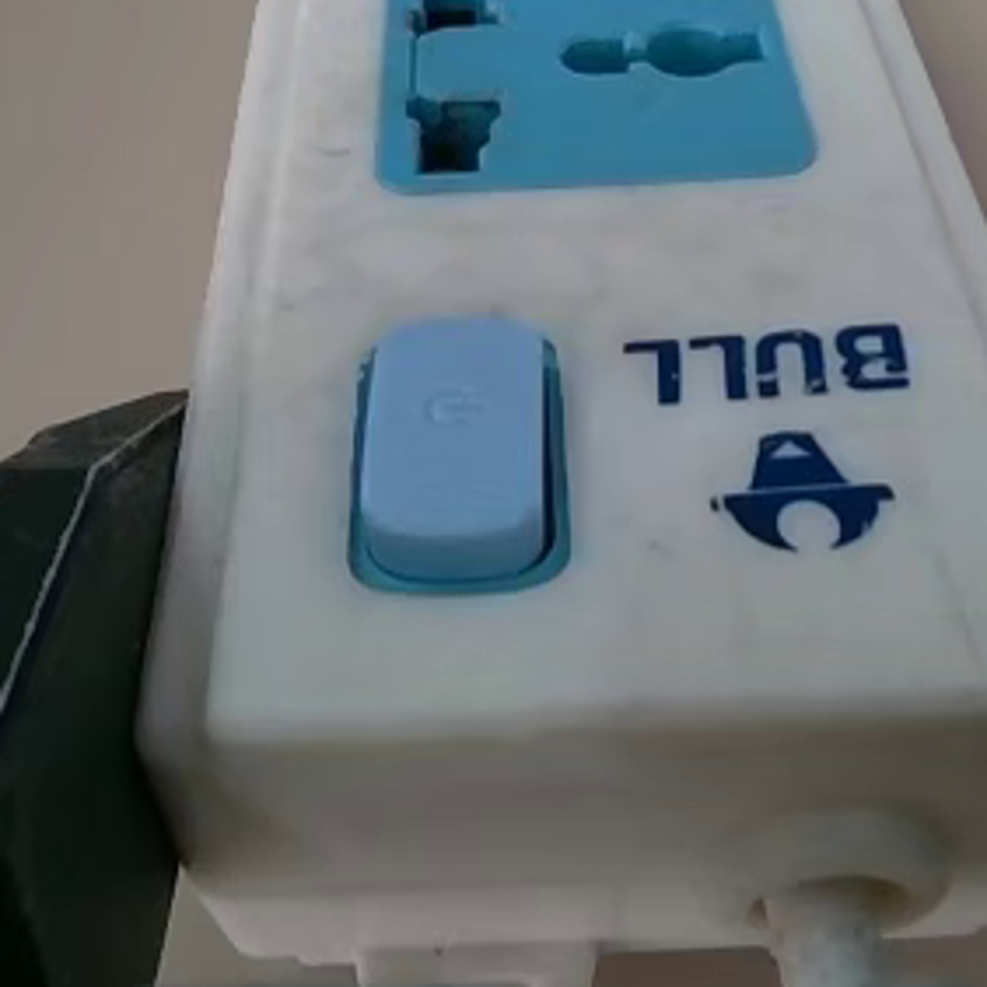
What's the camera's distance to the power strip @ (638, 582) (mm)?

75 mm

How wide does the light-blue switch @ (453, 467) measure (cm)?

1.1 cm

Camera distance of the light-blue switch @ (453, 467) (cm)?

7.8 cm

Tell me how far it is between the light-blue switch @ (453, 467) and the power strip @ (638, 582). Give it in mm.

12 mm

